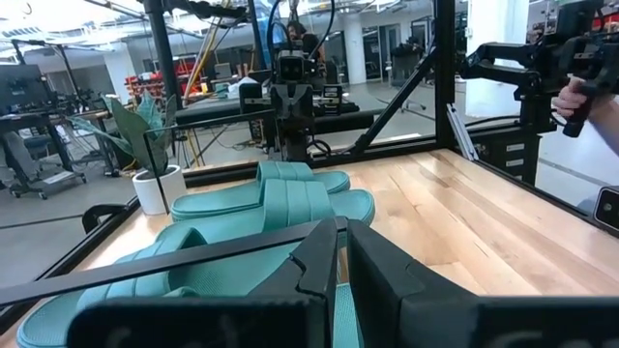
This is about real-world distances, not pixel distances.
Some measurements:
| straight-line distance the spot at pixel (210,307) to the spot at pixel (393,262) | 48 millimetres. |
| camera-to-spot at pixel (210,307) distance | 35 millimetres. |
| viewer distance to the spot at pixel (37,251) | 1934 millimetres. |
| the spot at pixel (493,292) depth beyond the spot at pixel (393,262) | 210 millimetres. |
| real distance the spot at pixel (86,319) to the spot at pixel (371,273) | 54 millimetres. |
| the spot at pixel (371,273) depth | 72 millimetres. |
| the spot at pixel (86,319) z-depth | 36 millimetres. |
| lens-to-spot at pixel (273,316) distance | 35 millimetres. |
